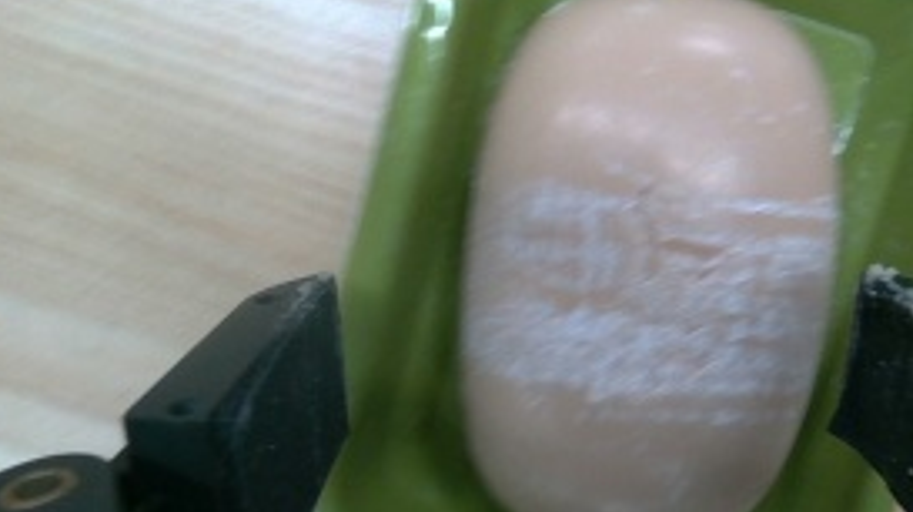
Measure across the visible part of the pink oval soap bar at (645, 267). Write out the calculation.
Actual span ≈ 5.0 cm
Edge pixels: (465, 247), (831, 288)
Apparent span = sqrt((831 - 465)^2 + (288 - 247)^2) = 368 px
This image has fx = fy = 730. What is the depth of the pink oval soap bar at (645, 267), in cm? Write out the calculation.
Depth = focal length * actual span / apparent span = 730 * 5.0 / 368 = 9.9 cm
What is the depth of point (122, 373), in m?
0.145
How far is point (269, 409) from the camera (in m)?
0.074
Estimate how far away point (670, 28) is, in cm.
9.7
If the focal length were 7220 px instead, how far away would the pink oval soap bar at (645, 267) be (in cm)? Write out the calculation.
Depth = focal length * actual span / apparent span = 7220 * 5.0 / 368 = 98.1 cm
